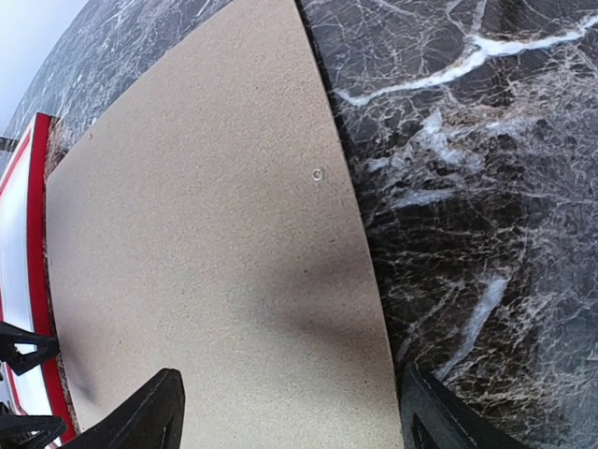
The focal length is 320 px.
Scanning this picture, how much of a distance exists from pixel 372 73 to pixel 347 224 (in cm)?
5.8

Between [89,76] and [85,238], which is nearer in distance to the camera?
[85,238]

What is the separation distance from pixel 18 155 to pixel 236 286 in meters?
0.451

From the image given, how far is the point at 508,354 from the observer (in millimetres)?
80

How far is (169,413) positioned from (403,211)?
0.323 feet

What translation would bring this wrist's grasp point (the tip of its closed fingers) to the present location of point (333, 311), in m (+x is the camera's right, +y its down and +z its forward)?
(0.015, -0.021, 0.018)

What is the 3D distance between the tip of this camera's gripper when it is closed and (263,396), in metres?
0.037

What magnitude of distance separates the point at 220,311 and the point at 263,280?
0.027 m

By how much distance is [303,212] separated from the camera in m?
0.120

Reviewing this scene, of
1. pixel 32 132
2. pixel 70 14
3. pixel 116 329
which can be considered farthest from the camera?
pixel 70 14

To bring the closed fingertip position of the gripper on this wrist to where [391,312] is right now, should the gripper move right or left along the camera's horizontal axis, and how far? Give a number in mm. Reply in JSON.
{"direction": "right", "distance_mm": 34}

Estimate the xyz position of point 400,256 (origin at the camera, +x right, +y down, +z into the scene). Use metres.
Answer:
(0.036, 0.010, 0.101)

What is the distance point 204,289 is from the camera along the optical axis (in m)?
0.142

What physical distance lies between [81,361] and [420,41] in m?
0.313

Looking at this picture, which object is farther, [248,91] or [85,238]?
[85,238]

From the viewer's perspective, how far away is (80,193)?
0.221 metres

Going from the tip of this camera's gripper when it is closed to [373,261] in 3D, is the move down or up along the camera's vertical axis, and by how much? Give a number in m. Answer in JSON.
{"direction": "up", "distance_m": 0.040}

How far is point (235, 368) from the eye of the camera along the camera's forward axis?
13.0cm

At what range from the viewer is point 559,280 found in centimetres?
7.4

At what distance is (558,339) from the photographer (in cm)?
7.2

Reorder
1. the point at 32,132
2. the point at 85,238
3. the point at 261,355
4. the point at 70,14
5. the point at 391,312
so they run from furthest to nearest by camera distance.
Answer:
the point at 70,14, the point at 32,132, the point at 85,238, the point at 261,355, the point at 391,312

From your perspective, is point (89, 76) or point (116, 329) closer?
point (116, 329)

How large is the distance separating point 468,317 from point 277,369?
0.249 feet

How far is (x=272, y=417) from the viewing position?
0.120 meters

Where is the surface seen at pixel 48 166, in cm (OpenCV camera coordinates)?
(-27.7, -6.7, 28.9)

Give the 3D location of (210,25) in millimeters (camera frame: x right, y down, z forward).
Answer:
(-46, -115, 157)

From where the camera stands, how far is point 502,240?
8.5 cm
